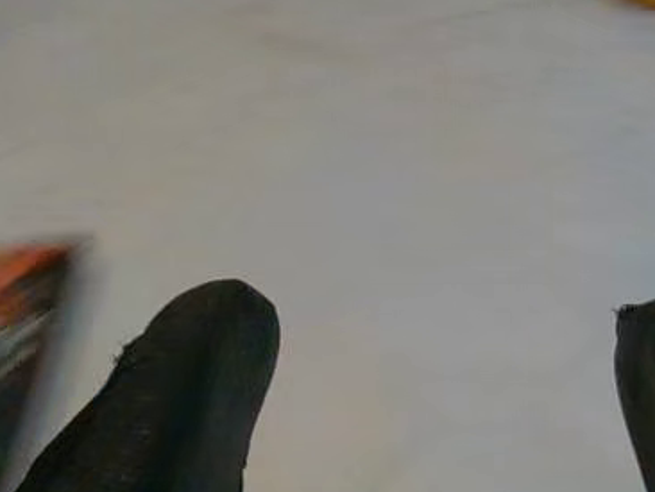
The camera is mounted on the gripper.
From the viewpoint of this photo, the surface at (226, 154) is 501 millimeters away.
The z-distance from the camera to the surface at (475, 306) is 350 millimeters.
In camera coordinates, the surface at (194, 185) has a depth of 471 millimeters.
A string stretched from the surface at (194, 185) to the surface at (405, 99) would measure 176 millimeters.
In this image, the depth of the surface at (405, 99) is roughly 545 millimeters.
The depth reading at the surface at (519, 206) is 416 millimeters.
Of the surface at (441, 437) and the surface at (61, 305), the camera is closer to the surface at (441, 437).
